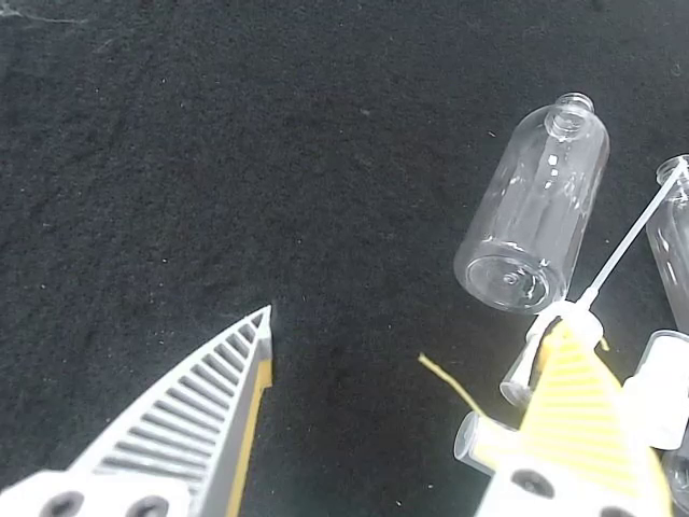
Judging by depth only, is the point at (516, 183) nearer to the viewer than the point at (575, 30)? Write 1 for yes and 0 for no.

1

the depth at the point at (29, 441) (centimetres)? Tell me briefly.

Approximately 15.1 centimetres.

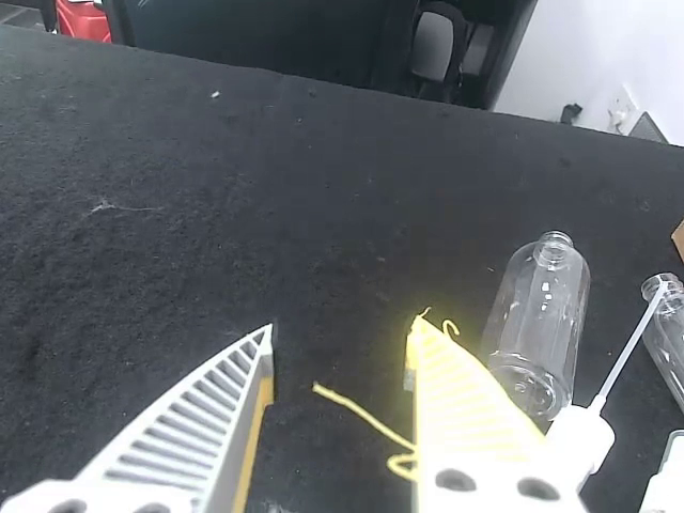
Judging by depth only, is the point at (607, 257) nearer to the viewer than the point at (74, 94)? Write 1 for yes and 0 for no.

1

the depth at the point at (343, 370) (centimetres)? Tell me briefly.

Approximately 22.7 centimetres.

